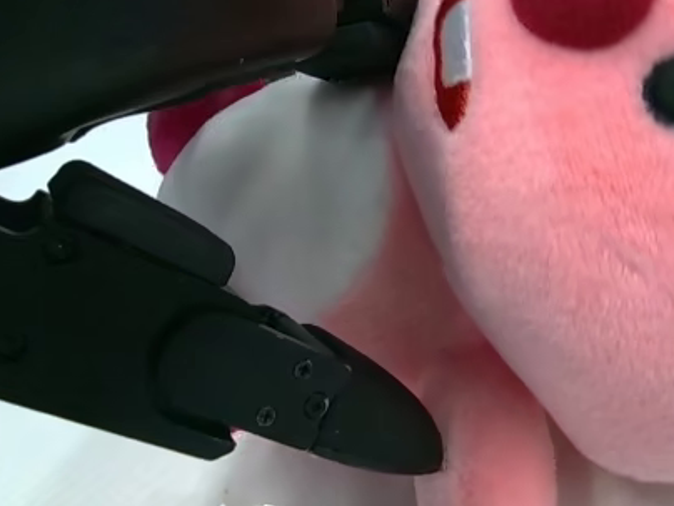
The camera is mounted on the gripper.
Judge whether the point at 648,501 lies more than 3 inches away from the camera. Yep
From this vantage point, how far off is the point at 271,356? 3.8 inches
Could you work out the distance between the point at 648,501 and the point at 135,423? 4.0 inches
Guess how far the point at 169,404 is from the lens. 3.7 inches
